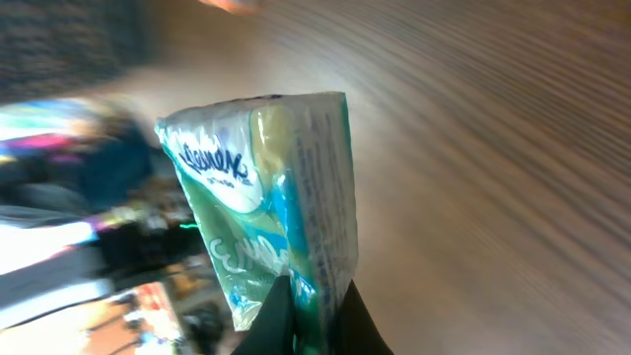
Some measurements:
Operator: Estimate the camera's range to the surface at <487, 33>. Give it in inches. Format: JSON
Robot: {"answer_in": 5.1}
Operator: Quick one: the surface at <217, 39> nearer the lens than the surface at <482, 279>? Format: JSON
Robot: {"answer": false}
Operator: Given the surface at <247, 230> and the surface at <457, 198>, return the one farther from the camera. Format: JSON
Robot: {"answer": "surface at <457, 198>"}
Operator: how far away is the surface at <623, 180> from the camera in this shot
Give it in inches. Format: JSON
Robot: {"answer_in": 4.3}
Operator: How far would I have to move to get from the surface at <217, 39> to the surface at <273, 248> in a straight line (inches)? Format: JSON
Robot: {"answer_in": 11.6}
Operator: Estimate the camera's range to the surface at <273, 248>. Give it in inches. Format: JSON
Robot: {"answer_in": 3.7}
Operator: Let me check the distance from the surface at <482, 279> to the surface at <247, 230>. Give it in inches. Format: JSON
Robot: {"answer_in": 5.1}
